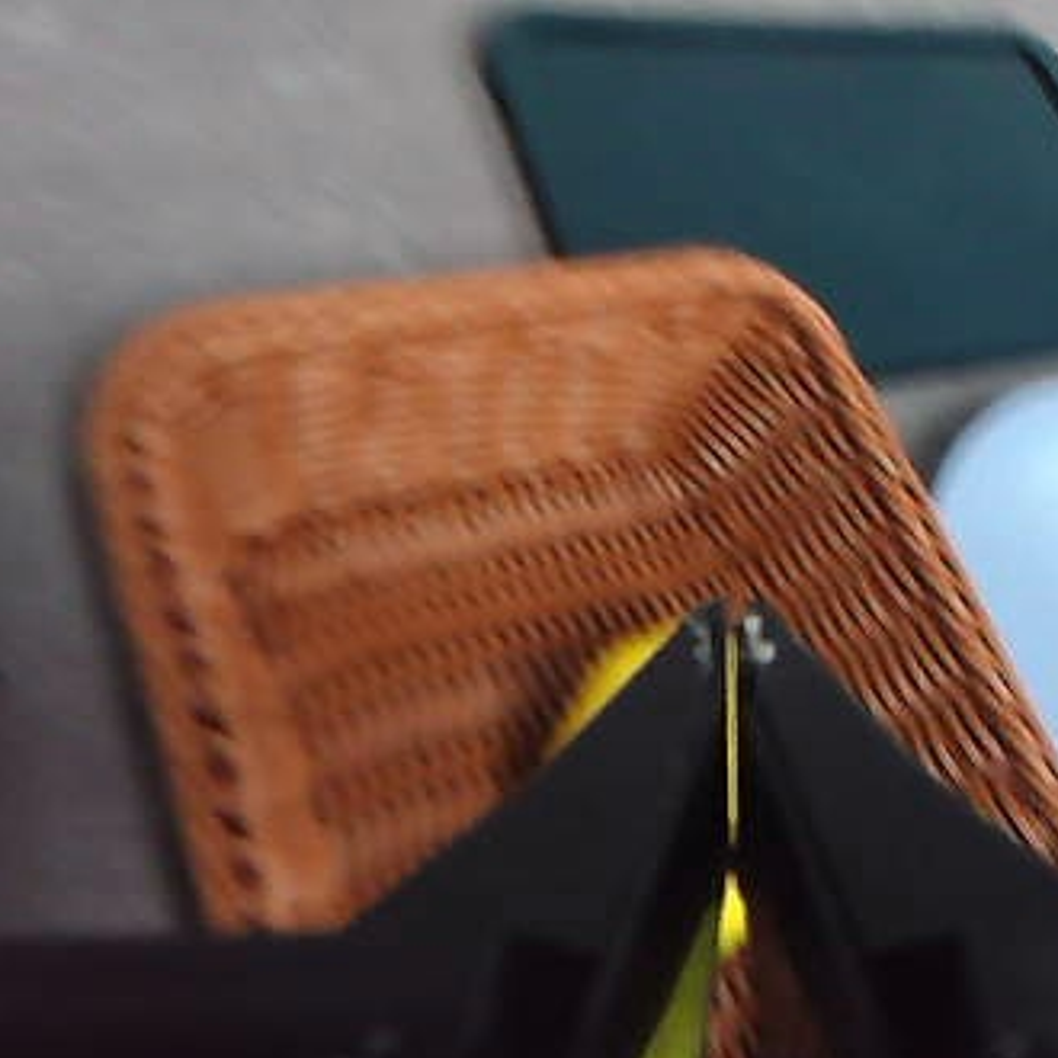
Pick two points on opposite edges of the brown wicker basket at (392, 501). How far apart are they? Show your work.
True span ~ 20.2 cm
Edge pixels: (119, 597), (962, 580)
Span in pixels = sqrt((962 - 119)**2 + (597 - 580)**2) = 843 px
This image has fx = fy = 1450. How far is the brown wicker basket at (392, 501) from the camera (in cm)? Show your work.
Distance = focal length * true span / span in pixels = 1450 * 20.2 / 843 = 34.7 cm
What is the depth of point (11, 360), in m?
0.371
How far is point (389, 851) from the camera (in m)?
0.332
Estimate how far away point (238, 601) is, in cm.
34.8
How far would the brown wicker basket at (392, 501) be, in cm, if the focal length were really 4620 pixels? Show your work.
Distance = focal length * true span / span in pixels = 4620 * 20.2 / 843 = 110.7 cm
